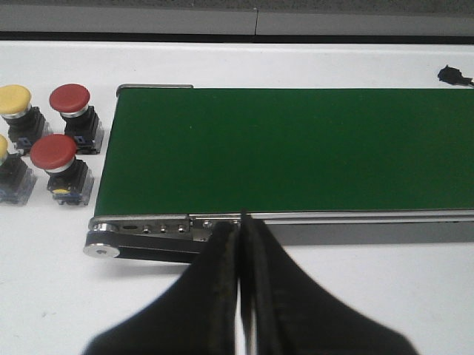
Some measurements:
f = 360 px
Question: What left/right and up/down correction puts the yellow button located at (x=15, y=96) dead ahead of the jaws in cm?
Answer: 21.6 centimetres to the left, 0.5 centimetres up

Question: Specify the displacement of the fingertips to the red button located at (x=69, y=97), resolved along the gripper's left-right, up-down and forward-back axes. (in cm)
Answer: 16.4 centimetres to the left, 0.3 centimetres up, 27.3 centimetres forward

Question: How far in the gripper's pointing direction does the yellow button located at (x=15, y=96) lie beyond the fingertips in cm?
Answer: 27.2 centimetres

